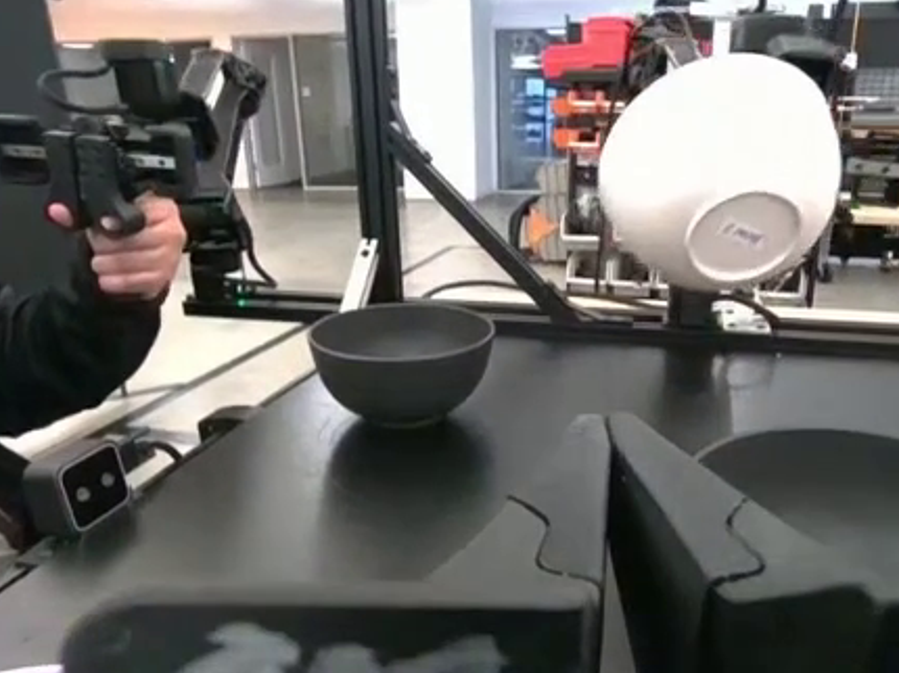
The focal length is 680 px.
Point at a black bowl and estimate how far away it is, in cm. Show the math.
Pixel: (381, 381)
Endpoints: (316, 365), (486, 365)
Span in pixels = 486 - 316 = 170 px
True span ≈ 12.5 cm
Distance = focal length · true span / span in pixels = 680 · 12.5 / 170 = 50.0 cm
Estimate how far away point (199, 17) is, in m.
4.46
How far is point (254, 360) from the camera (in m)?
2.97
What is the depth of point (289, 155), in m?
4.61
